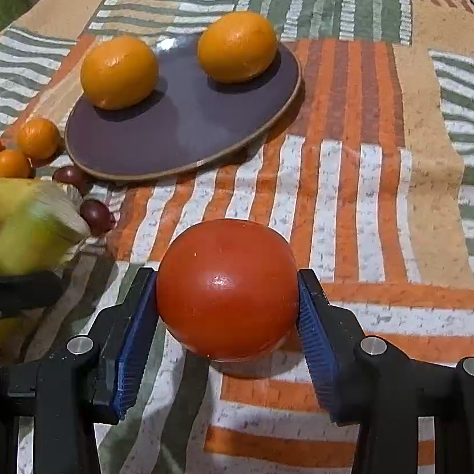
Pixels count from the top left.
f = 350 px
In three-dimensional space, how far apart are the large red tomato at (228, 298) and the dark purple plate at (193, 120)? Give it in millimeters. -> 190mm
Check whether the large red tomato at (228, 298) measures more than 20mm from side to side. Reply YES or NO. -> YES
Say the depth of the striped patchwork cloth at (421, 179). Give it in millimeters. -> 180mm
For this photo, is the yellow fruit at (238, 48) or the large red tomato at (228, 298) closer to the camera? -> the large red tomato
